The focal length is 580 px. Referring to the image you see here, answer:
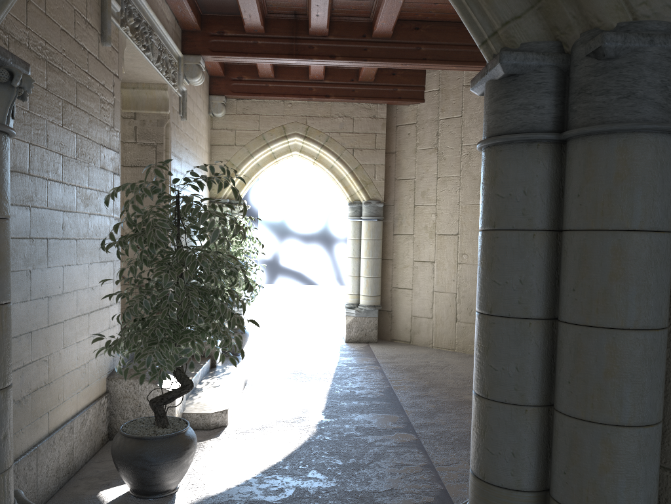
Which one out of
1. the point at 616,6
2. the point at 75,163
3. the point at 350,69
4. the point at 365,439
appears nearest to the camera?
the point at 616,6

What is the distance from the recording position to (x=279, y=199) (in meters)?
8.94

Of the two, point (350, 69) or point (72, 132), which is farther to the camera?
point (350, 69)

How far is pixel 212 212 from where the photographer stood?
297 cm

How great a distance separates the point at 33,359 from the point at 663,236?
2.49 m

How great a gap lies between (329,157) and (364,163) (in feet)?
1.46

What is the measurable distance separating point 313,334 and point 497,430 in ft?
20.6

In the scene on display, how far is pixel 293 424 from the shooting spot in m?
3.95

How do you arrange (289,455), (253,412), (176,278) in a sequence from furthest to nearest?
(253,412)
(289,455)
(176,278)

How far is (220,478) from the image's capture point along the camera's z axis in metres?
3.03

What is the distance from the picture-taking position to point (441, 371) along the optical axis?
570 centimetres

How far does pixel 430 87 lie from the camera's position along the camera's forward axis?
690 cm

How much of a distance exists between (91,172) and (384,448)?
234cm

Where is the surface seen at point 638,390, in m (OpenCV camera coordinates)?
(0.72, 0.26, 1.38)

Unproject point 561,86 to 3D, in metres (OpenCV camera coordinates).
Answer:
(0.58, -0.49, 1.49)

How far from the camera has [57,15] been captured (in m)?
2.76

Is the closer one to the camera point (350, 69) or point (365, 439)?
point (365, 439)

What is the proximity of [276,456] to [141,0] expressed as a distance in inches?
124

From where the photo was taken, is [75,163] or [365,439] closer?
[75,163]

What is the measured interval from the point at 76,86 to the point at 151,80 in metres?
1.89

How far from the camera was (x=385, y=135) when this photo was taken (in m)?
7.10

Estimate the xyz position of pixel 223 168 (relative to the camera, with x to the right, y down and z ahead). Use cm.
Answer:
(-55, -54, 284)

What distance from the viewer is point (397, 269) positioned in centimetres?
731
